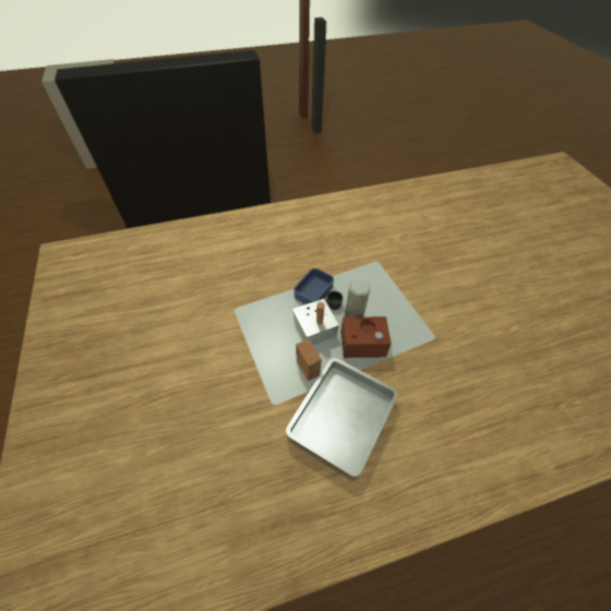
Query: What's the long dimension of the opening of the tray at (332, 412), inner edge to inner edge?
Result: 7.9 inches
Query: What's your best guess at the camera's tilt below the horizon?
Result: 53°
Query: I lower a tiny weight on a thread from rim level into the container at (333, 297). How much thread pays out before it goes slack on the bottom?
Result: 0.9 inches
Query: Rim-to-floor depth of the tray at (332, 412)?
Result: 1.3 inches
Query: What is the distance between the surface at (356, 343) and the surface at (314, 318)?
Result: 5.1 inches
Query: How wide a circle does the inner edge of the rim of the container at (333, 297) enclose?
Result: 1.6 inches
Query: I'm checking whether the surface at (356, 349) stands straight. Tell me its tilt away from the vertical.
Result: 1°
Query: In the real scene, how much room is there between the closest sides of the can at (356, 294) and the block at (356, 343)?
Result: 0.7 inches
